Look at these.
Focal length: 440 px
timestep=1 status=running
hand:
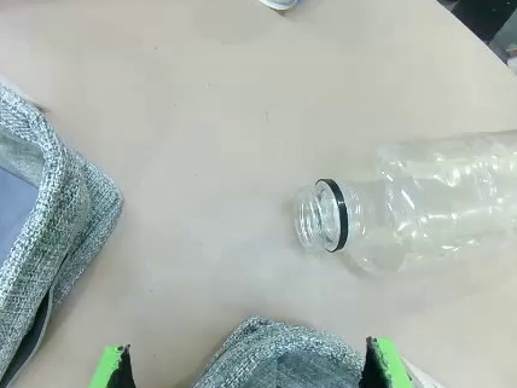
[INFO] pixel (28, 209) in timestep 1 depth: 238 mm
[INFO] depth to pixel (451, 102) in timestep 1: 326 mm
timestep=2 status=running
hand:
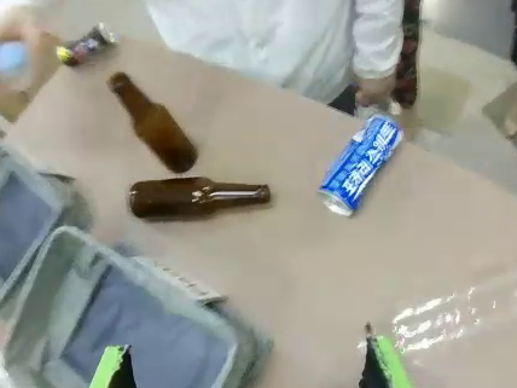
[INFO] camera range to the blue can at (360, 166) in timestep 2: 516 mm
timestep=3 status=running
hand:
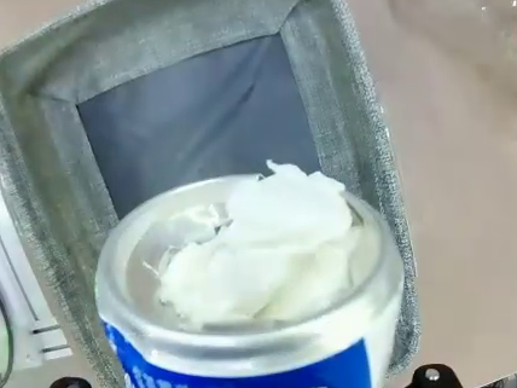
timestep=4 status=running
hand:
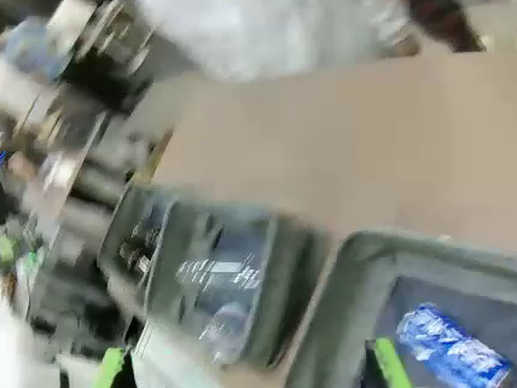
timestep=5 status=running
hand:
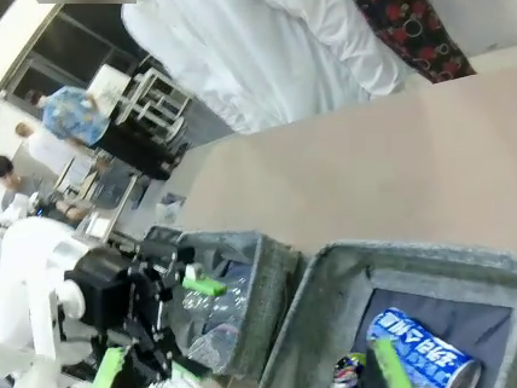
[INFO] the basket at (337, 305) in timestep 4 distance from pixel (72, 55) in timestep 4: 5328 mm
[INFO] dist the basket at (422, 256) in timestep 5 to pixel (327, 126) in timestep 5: 472 mm
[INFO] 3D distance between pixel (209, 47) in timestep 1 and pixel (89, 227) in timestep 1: 151 mm
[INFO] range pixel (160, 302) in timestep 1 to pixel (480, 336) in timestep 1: 235 mm
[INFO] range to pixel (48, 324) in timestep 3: 498 mm
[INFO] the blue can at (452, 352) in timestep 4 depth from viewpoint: 379 mm
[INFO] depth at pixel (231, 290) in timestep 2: 535 mm
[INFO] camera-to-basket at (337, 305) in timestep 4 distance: 501 mm
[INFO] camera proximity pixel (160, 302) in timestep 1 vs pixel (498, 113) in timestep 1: Pixel (160, 302) in timestep 1
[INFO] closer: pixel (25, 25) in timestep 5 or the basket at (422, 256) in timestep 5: The basket at (422, 256) in timestep 5
